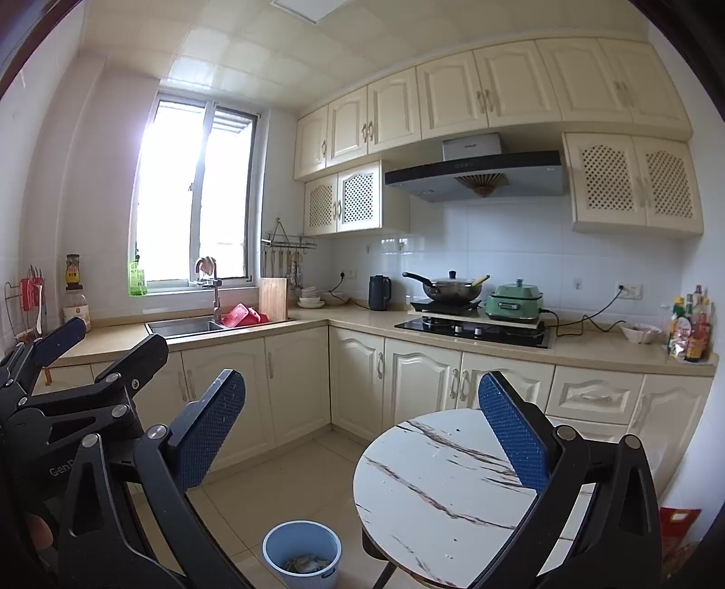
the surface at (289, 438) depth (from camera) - 1.39 m
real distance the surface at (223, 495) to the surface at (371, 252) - 1.84 m
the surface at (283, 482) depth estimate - 1.11 m
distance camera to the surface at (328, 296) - 2.13 m
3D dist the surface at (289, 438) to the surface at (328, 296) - 1.09 m
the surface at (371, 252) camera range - 2.08 m
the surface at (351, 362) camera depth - 1.50 m
